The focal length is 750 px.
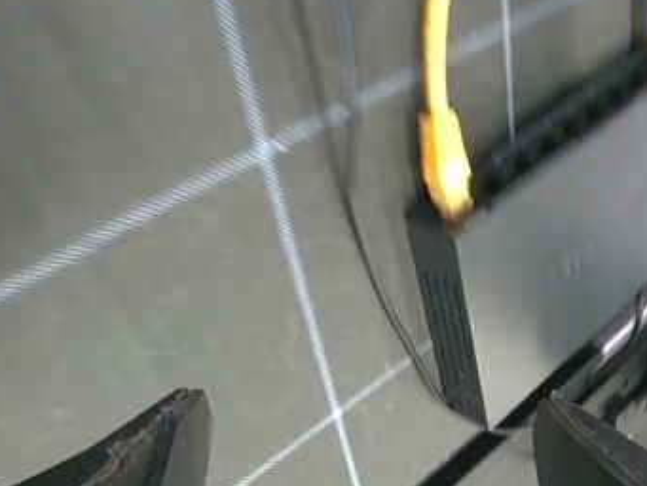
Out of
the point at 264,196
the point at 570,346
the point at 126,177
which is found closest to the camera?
the point at 126,177

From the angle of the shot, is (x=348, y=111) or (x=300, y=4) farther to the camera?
(x=348, y=111)

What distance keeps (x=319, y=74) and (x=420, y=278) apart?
8.9 cm

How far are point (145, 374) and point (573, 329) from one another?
0.614 ft

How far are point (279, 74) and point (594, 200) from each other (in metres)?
0.145

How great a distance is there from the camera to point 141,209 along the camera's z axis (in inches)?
7.82

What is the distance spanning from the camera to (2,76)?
169 mm

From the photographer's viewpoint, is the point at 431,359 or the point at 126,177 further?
the point at 431,359

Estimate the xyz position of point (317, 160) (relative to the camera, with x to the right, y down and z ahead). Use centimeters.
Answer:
(-0.1, -2.4, 22.9)

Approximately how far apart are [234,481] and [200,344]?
0.059 m

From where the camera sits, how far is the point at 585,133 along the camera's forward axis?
27.5 cm

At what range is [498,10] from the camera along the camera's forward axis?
0.839 feet

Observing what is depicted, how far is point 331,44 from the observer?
219 mm

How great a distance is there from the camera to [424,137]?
24.3cm

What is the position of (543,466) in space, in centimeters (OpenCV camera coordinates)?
(4.1, 4.2, 13.4)

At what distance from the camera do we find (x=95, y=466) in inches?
3.98

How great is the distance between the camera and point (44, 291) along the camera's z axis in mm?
190

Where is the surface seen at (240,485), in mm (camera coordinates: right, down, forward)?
(-29, 84, 255)

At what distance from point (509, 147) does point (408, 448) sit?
0.132 metres

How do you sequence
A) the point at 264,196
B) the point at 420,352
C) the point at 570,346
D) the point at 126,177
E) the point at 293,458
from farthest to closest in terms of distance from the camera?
the point at 570,346 > the point at 420,352 > the point at 293,458 > the point at 264,196 > the point at 126,177

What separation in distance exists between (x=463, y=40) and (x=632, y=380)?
25.1 cm

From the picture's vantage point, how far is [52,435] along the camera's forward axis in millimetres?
204

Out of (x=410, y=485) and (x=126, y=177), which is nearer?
(x=126, y=177)
